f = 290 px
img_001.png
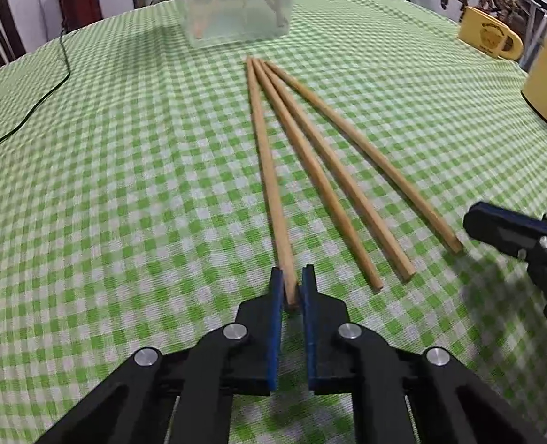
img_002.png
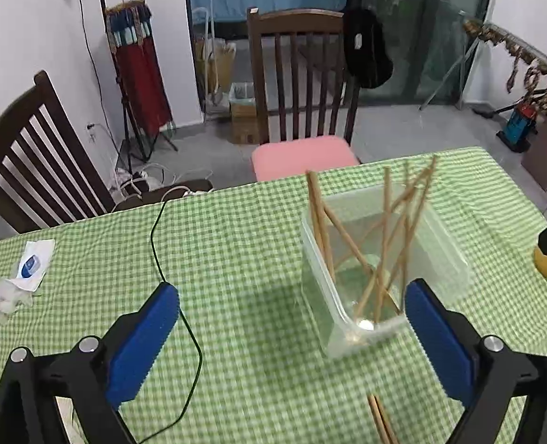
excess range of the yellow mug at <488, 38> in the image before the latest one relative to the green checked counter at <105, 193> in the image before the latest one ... 0.174 meters
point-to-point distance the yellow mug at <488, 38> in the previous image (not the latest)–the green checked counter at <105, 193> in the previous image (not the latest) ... 0.616 meters
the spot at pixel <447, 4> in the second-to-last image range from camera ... 1.284 meters
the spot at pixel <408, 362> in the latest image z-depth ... 0.346 meters
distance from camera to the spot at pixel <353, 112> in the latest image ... 1.010 meters
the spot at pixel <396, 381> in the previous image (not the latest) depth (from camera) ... 0.059 meters
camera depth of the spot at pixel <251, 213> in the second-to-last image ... 0.155 meters
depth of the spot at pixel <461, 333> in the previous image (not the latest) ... 0.116 meters
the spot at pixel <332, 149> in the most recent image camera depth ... 1.025 meters
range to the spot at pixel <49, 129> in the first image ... 0.200 meters
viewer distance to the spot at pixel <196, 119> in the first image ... 0.200 meters
